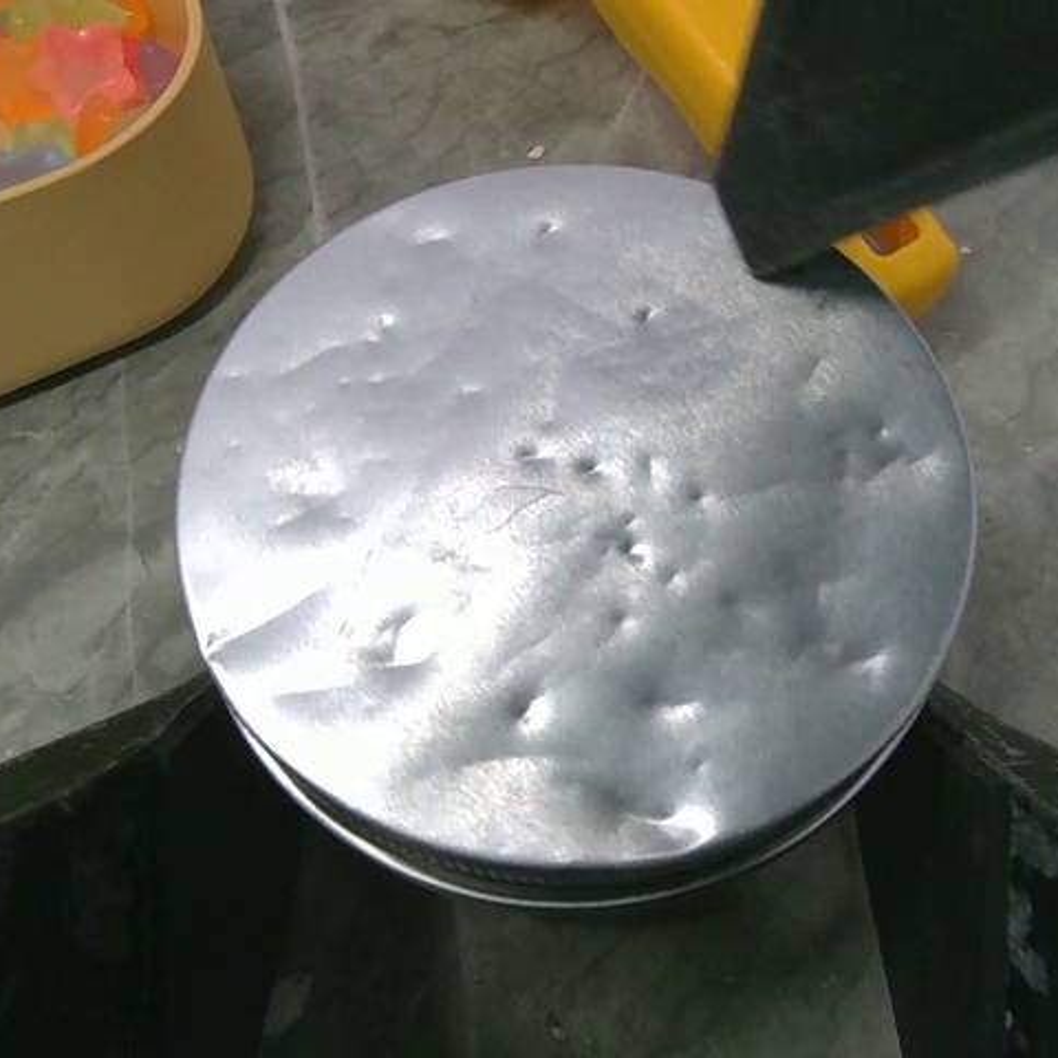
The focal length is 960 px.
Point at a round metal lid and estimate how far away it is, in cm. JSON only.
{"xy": [576, 512], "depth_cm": 9.4}
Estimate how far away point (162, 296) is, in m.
0.169
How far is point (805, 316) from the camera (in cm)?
10.5
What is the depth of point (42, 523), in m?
0.162
